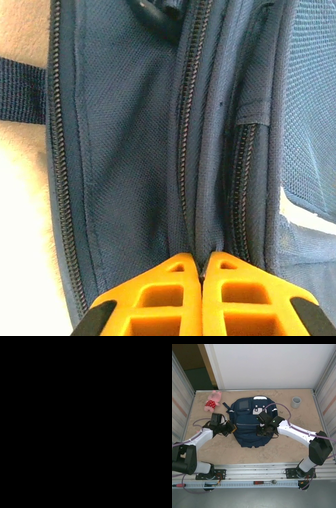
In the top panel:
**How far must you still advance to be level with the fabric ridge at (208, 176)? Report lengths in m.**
~0.012 meters

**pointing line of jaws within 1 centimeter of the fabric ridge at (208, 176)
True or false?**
false

